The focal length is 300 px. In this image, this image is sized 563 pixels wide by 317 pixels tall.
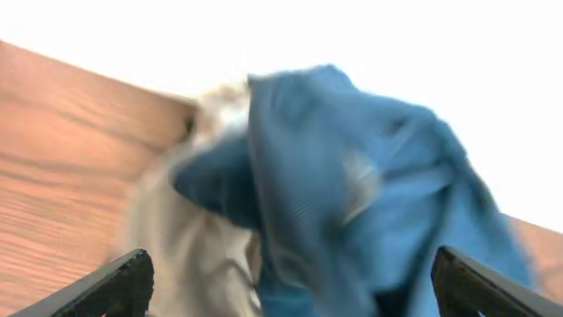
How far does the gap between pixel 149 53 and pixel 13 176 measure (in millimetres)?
184

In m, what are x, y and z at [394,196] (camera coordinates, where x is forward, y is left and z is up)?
(0.166, -0.064, -0.022)

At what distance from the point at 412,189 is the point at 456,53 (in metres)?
0.168

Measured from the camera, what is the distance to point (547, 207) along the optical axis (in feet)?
1.497

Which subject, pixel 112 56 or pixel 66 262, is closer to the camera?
pixel 66 262

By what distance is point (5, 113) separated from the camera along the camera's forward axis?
31.5 cm

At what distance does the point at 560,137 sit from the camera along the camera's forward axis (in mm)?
325

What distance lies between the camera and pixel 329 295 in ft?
0.467

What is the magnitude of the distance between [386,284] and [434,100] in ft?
0.778

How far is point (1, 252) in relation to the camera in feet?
0.861

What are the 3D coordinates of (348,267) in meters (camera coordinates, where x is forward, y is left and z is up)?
(0.145, -0.033, -0.054)

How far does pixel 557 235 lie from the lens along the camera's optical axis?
49.6 centimetres

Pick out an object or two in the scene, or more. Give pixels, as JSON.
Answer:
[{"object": "shirt", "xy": [357, 177]}, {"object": "pale cloth", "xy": [184, 240]}]

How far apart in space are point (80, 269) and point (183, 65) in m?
0.234

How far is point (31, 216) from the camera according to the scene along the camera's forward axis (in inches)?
11.05

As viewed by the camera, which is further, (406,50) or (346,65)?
(346,65)

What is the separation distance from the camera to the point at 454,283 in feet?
0.266

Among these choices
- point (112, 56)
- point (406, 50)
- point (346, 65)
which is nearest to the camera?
point (406, 50)
